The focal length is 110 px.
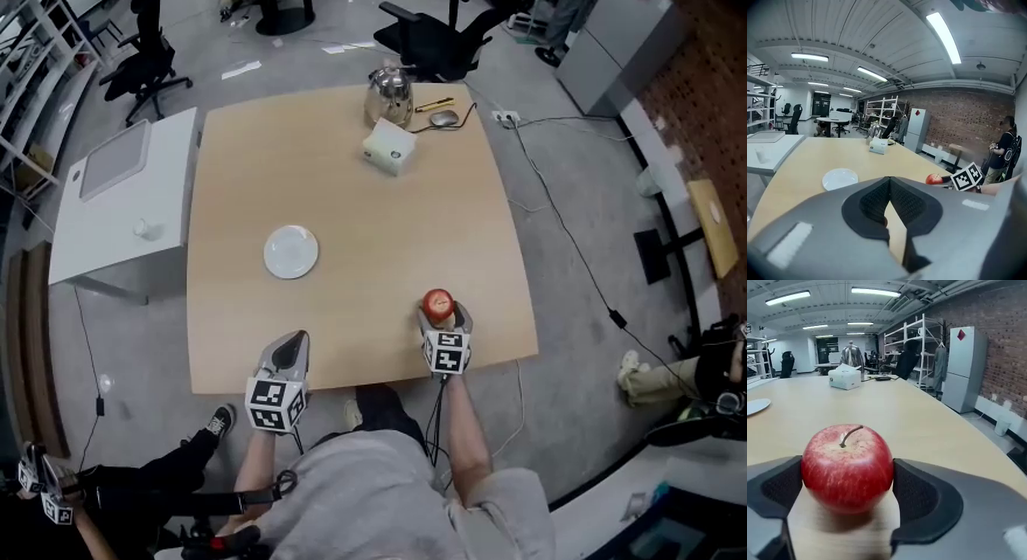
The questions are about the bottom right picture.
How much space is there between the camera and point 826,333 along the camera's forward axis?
369.6cm

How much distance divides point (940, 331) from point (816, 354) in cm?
496.8

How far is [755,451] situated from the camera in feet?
0.37

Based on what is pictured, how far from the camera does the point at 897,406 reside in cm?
35.8

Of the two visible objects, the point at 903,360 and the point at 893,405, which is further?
the point at 903,360

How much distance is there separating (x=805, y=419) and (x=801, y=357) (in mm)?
5651

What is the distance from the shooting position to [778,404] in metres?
0.27

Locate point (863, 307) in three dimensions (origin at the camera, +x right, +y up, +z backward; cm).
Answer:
(-51.1, 391.8, -284.9)

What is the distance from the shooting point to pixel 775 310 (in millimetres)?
1448

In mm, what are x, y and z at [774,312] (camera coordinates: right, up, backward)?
(-3540, 3732, -1544)

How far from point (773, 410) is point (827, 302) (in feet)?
14.62

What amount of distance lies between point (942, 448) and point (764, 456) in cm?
31.2

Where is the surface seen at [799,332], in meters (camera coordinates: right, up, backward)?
(-3.607, 3.916, -3.088)

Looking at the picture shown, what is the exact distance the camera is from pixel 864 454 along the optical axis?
0.07 m

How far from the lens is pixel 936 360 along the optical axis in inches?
95.93

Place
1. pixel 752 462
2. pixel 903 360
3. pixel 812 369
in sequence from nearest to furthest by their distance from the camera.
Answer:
pixel 752 462 → pixel 903 360 → pixel 812 369

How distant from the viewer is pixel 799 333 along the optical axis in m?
3.13

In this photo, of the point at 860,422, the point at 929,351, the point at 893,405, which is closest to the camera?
the point at 860,422

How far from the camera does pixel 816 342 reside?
3661 mm

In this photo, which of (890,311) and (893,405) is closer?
(893,405)

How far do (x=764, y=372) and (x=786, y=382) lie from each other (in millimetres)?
4217

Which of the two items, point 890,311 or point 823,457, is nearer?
point 823,457

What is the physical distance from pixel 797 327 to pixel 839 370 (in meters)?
5.80
